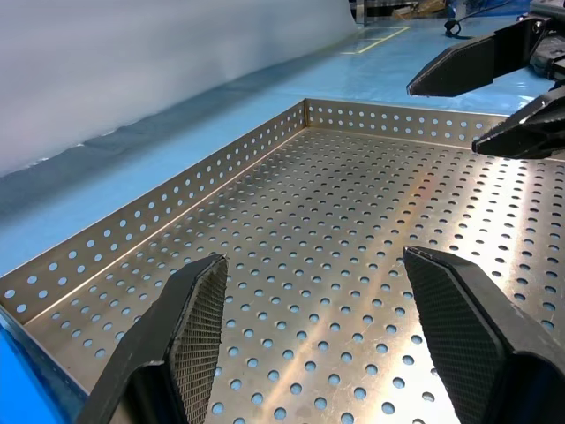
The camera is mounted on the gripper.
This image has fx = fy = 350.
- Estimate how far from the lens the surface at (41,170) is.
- around 45.6 centimetres
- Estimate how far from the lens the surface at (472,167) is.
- around 35.1 centimetres
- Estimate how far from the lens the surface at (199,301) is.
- around 8.0 centimetres
